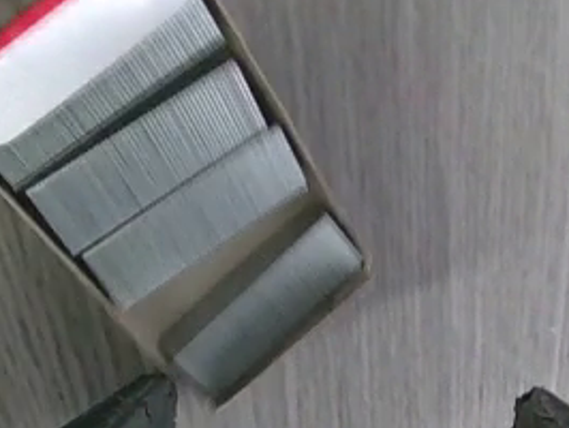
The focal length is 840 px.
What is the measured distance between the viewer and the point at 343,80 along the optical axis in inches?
5.68

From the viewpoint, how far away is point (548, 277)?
190mm

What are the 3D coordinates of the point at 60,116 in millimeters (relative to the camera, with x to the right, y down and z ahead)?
(-29, -13, 116)

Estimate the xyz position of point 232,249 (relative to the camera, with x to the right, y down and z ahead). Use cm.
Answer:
(-0.9, 0.6, 14.6)

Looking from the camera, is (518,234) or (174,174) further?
(518,234)

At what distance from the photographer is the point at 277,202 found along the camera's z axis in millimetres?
139

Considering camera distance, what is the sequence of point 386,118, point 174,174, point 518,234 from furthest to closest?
1. point 518,234
2. point 386,118
3. point 174,174

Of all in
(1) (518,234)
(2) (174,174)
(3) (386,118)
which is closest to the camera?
(2) (174,174)

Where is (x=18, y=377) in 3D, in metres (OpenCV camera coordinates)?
(-0.043, 0.027, 0.139)

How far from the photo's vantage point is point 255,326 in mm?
147

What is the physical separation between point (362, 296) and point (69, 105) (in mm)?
73

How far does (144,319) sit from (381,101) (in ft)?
0.184

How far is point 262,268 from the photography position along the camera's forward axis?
14.4 centimetres

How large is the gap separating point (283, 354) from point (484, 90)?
6.4 cm

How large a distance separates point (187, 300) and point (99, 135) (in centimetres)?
3.8

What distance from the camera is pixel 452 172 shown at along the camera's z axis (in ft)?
0.535

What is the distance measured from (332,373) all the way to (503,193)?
51 millimetres

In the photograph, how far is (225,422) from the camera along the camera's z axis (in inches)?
6.42

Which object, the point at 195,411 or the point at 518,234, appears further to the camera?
the point at 518,234

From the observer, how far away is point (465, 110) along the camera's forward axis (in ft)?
0.520

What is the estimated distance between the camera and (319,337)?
16.5 cm
